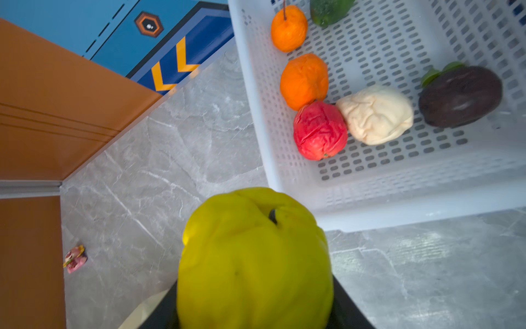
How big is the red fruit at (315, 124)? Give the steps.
Actual size ≈ 6.9 cm
Edges: (307, 105), (331, 156)
Apparent size = sqrt((331 - 307)^2 + (156 - 105)^2) = 56 px
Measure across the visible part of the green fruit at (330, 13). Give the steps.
Actual size ≈ 5.0 cm
Edges: (311, 13), (346, 13)
Apparent size = 346 - 311 = 35 px
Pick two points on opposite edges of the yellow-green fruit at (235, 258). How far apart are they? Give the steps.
Actual size ≈ 5.8 cm
Edges: (181, 258), (329, 258)
Apparent size = 329 - 181 = 148 px
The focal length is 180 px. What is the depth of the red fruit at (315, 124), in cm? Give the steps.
Distance = focal length * actual size / apparent size = 180 * 6.9 / 56 = 22.2 cm
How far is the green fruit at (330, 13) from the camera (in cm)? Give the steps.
Distance = focal length * actual size / apparent size = 180 * 5.0 / 35 = 25.7 cm
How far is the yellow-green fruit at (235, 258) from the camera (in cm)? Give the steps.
Distance = focal length * actual size / apparent size = 180 * 5.8 / 148 = 7.1 cm
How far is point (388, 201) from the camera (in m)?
0.169
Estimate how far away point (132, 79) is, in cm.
42.9
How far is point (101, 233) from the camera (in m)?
0.535
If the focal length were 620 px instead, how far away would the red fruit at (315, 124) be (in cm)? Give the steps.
Distance = focal length * actual size / apparent size = 620 * 6.9 / 56 = 76.4 cm
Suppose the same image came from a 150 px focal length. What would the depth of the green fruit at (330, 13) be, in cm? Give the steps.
Distance = focal length * actual size / apparent size = 150 * 5.0 / 35 = 21.4 cm
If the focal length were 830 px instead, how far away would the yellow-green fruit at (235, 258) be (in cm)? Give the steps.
Distance = focal length * actual size / apparent size = 830 * 5.8 / 148 = 32.5 cm
